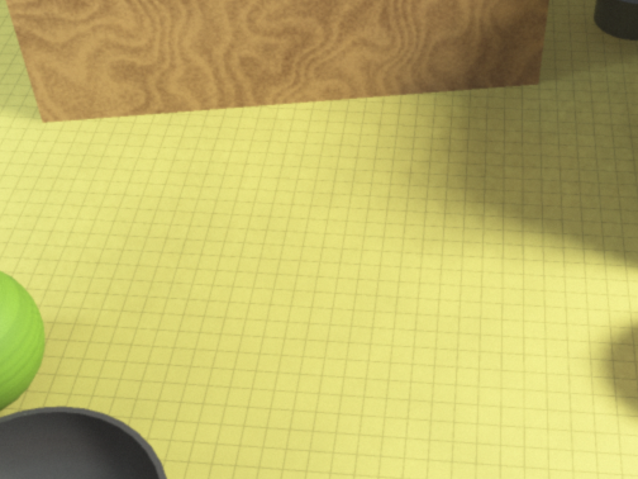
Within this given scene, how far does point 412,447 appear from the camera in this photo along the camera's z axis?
48.3 cm

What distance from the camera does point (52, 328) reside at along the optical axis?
54.6 cm

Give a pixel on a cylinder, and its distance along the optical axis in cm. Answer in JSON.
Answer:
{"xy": [632, 1], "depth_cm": 68.6}

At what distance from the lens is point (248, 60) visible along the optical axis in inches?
25.40

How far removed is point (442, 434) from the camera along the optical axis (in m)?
0.487

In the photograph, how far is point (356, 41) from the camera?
0.641 metres

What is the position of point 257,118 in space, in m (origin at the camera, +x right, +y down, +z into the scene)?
(-0.038, -0.076, 0.661)

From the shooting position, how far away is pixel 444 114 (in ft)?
2.152

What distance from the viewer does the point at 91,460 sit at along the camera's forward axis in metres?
0.473

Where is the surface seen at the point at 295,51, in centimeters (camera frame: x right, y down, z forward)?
(-1.4, -11.5, 64.3)

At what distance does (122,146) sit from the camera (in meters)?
0.648
